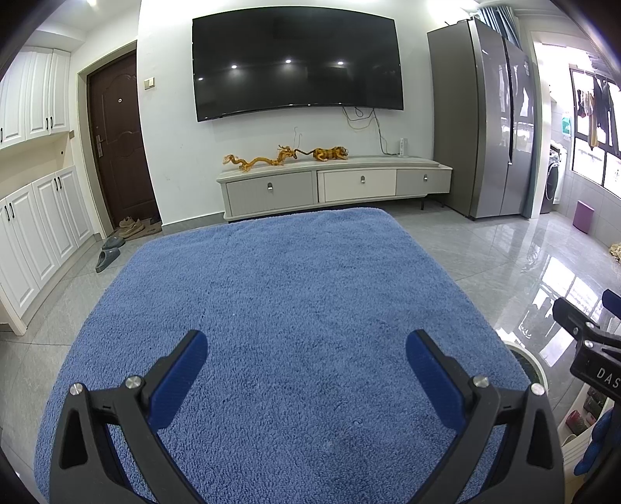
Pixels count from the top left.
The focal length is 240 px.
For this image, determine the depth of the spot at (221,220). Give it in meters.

About 1.774m

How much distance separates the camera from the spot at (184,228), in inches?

About 69.2in

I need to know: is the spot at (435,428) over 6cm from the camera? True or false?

True

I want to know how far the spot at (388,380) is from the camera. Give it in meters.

About 0.189m

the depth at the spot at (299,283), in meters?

About 0.319m

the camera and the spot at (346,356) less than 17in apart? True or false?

True

